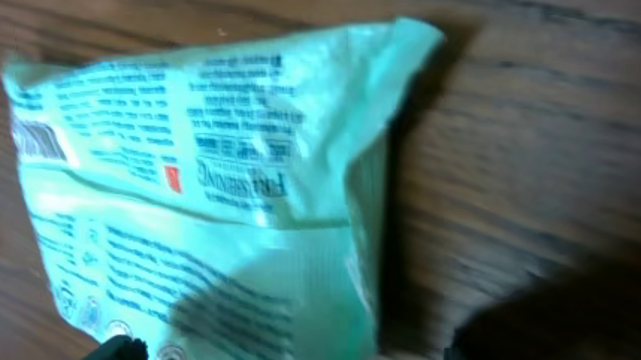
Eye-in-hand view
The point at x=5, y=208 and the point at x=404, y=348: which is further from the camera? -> the point at x=5, y=208
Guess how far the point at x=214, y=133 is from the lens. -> 0.090 m
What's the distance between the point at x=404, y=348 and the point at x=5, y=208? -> 0.182 m
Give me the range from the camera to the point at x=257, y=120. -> 0.084 m
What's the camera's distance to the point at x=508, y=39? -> 0.072 m
